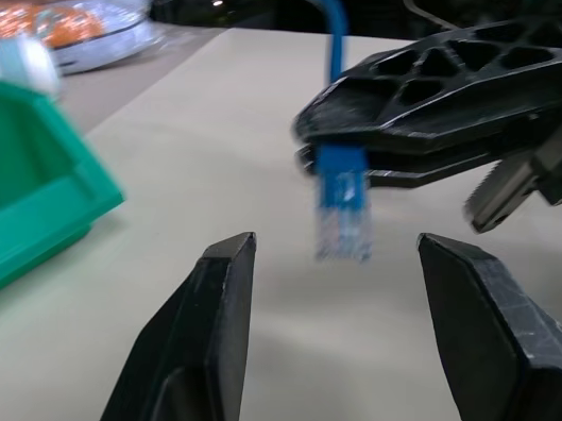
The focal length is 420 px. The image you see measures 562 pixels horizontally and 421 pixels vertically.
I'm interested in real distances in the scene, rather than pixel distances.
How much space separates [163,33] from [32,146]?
11.18 inches

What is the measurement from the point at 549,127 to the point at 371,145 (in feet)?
0.180

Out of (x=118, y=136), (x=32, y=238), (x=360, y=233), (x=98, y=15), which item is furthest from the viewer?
(x=98, y=15)

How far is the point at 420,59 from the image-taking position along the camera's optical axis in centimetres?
10.0

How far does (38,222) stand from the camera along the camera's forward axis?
20.0 cm

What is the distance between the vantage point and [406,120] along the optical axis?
0.090 metres

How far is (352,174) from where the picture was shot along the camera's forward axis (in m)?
0.090

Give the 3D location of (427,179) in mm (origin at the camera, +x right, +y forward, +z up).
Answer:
(37, 103, 8)

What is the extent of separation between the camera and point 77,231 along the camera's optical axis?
21.3 cm

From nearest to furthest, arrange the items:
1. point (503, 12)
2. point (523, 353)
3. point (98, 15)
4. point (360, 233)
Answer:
point (523, 353) < point (360, 233) < point (503, 12) < point (98, 15)

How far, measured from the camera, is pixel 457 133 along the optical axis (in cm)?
9.2

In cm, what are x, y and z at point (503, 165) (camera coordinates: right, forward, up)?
(7.0, 12.9, 1.4)

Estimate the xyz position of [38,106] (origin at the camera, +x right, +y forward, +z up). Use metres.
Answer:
(-0.121, 0.216, 0.052)

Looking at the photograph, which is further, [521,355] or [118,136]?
[118,136]

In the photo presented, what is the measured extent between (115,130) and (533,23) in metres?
0.315

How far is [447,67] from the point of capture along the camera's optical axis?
3.93 inches

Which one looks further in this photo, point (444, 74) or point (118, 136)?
point (118, 136)

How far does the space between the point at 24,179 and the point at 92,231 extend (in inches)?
2.04

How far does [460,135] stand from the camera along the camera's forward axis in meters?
0.094

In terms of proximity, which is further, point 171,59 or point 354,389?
point 171,59

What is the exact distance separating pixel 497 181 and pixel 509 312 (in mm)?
84

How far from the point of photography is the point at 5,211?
7.61 inches

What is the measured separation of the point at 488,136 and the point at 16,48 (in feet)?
1.189
